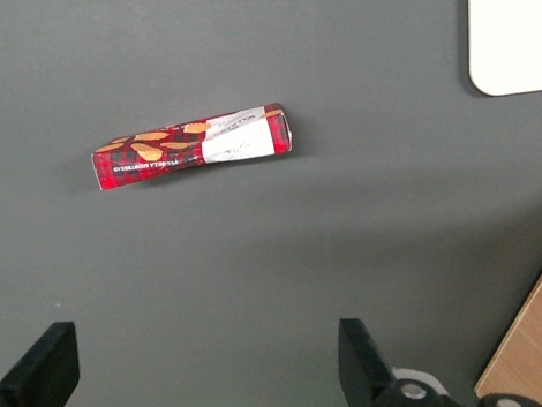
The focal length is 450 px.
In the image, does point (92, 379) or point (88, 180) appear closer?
point (88, 180)

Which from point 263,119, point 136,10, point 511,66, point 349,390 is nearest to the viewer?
point 349,390

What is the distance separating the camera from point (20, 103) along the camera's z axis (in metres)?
0.537

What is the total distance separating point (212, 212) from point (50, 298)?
10.40 inches

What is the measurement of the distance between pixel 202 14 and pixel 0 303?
48.6 centimetres

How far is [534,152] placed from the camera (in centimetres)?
58.6

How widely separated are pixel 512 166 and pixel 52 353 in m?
0.600

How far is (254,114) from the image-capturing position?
1.628 feet

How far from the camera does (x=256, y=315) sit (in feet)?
2.078

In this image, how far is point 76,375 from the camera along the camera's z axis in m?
0.148

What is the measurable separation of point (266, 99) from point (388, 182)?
189 millimetres

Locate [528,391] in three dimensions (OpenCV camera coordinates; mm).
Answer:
(312, 228, 579)

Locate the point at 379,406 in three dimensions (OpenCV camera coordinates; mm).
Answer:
(24, 45, 104)

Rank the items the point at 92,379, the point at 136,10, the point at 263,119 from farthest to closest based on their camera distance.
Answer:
the point at 92,379 → the point at 136,10 → the point at 263,119

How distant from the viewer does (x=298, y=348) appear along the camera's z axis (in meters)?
0.651

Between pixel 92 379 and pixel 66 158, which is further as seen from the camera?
pixel 92 379

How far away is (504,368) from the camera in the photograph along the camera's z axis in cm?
63.0

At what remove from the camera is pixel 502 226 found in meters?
0.613

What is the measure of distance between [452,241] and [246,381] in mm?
350

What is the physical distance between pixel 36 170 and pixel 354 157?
414 mm

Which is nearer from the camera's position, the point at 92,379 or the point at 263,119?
the point at 263,119

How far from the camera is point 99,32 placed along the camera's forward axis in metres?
0.519

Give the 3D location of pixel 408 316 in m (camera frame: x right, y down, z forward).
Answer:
(0.190, 0.156, 0.644)
